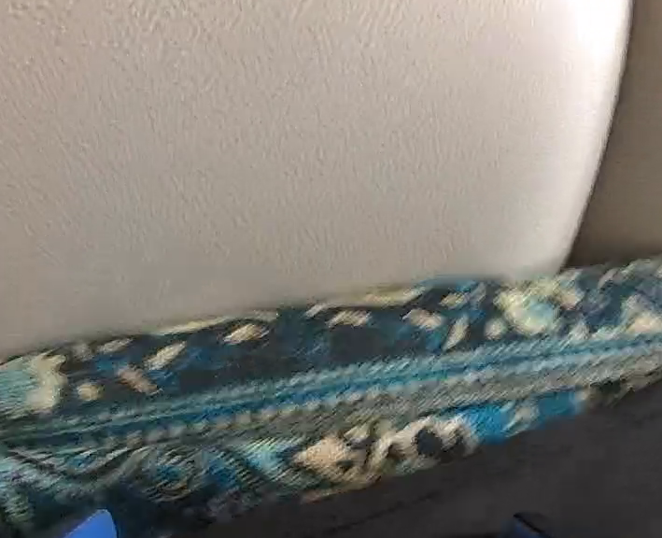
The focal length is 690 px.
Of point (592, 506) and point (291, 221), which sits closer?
point (592, 506)

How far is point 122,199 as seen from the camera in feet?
0.550

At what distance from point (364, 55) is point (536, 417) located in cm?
10.4

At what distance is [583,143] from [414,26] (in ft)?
0.248

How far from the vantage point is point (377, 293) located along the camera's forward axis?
0.198 metres

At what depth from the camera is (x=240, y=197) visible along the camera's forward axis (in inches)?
7.09

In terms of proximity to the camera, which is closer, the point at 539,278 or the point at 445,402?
the point at 445,402

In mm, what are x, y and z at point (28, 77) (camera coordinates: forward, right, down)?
(144, -67, -45)

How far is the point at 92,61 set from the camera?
0.148 meters

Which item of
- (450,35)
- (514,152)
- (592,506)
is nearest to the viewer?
(592,506)

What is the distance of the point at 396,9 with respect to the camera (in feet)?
0.557

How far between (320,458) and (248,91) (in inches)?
3.55

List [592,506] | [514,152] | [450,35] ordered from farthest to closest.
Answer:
[514,152] > [450,35] > [592,506]

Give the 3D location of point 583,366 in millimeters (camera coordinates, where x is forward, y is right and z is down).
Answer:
(189, 72, 27)

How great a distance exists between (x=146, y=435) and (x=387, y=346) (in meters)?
0.067

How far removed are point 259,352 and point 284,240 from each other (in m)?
0.033

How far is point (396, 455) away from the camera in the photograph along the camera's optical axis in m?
0.164

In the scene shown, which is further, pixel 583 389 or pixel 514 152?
pixel 514 152

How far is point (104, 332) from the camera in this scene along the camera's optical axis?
18.1 centimetres

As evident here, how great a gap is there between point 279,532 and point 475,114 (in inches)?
4.91

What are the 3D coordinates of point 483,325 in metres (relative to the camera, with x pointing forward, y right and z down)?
(0.194, 0.043, 0.015)

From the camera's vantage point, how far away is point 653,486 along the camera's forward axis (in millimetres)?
162

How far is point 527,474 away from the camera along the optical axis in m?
0.163
